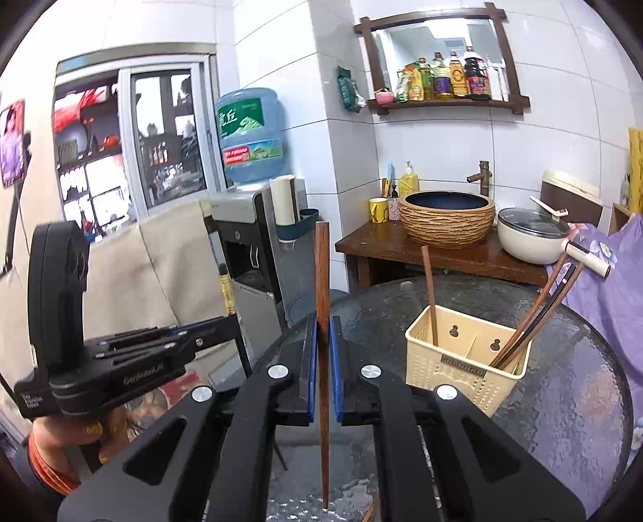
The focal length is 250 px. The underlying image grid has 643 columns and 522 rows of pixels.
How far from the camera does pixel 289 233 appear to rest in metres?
0.894

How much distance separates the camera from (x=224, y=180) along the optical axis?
1.104m

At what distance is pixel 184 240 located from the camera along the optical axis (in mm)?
962

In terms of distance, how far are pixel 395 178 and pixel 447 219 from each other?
0.552 metres

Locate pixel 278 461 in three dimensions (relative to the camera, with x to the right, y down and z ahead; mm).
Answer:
(-60, 282, 254)

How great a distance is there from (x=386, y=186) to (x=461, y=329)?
101.0cm

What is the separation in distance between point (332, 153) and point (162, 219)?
0.746 m

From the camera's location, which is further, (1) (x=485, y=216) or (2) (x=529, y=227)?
(1) (x=485, y=216)

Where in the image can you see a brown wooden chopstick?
[322, 281]

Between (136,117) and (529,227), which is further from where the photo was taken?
(136,117)

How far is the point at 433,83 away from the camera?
0.795 meters

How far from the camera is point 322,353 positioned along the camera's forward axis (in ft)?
0.392

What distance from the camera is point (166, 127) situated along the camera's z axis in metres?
0.852

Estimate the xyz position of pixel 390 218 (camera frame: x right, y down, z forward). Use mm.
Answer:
(332, -195, 1146)

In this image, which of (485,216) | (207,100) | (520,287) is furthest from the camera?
(207,100)

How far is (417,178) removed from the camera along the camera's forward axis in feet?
3.585

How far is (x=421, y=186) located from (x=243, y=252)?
905 millimetres

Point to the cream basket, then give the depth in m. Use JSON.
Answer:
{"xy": [461, 361], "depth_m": 0.204}

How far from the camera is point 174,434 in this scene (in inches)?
1.93
